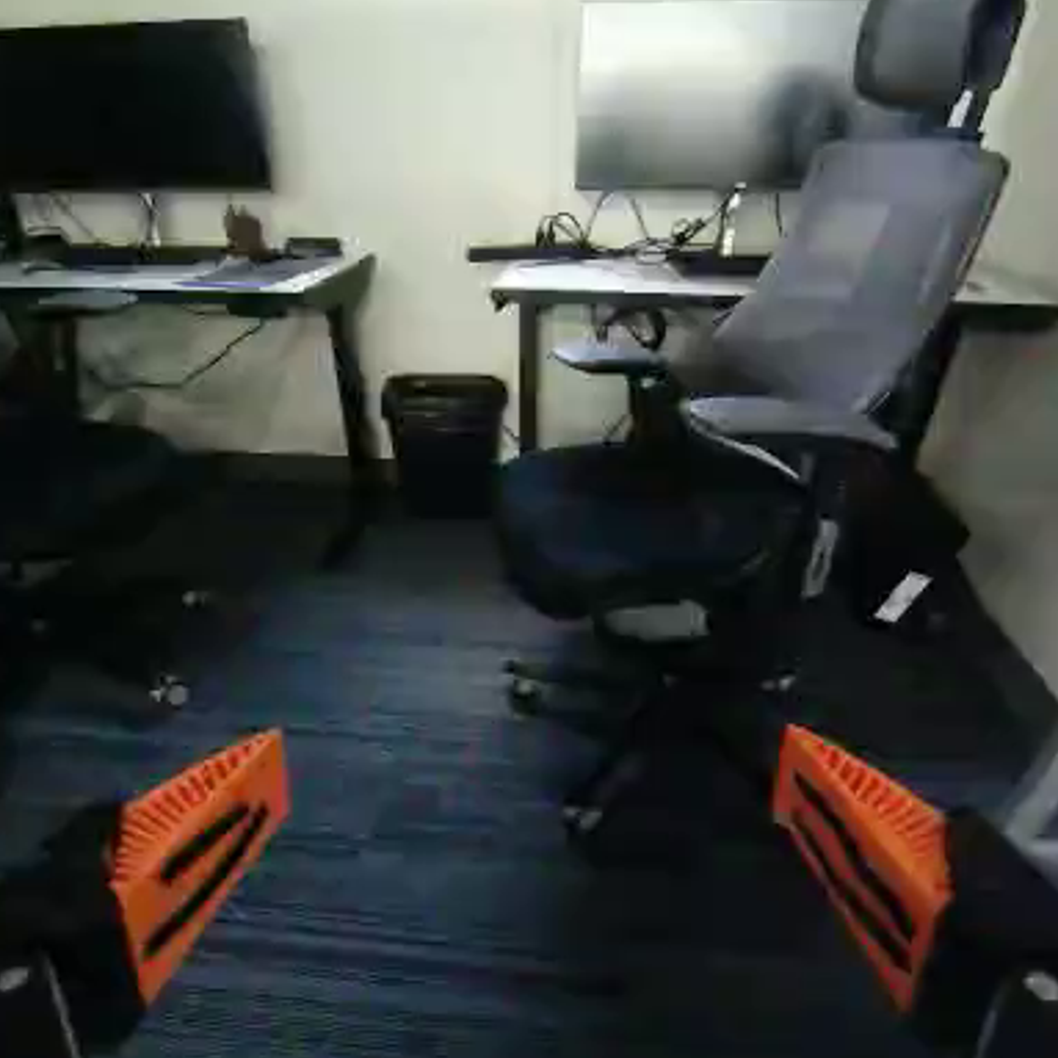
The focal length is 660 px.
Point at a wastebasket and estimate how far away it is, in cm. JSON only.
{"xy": [446, 418], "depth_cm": 200.9}
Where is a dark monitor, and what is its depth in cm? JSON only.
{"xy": [150, 106], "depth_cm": 164.9}
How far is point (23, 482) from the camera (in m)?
1.19
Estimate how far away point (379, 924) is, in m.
1.06
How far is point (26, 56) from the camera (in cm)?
157.4
